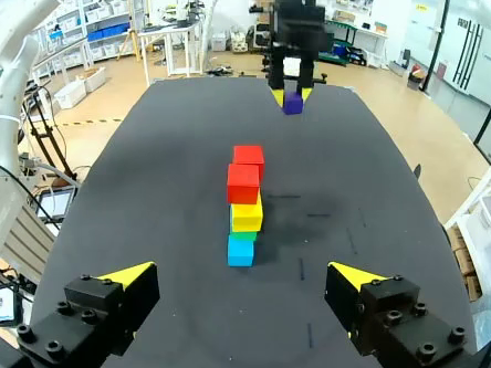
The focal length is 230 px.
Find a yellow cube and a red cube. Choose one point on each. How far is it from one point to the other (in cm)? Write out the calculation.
Yellow cube: at (247, 217), depth: about 23.5 cm
Red cube: at (241, 181), depth: about 22.5 cm
Offset in the image plane: about 3.6 cm
Depth offset = 23.5 - 22.5 = 1.0 cm
Distance = sqrt(offset in the image plane^2 + depth offset^2) = sqrt(3.6^2 + 1.0^2) = 3.7 cm
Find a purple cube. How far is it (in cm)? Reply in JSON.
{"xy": [293, 104], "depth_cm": 36.7}
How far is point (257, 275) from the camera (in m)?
0.277
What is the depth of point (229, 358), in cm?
20.3
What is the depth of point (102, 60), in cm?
347.4
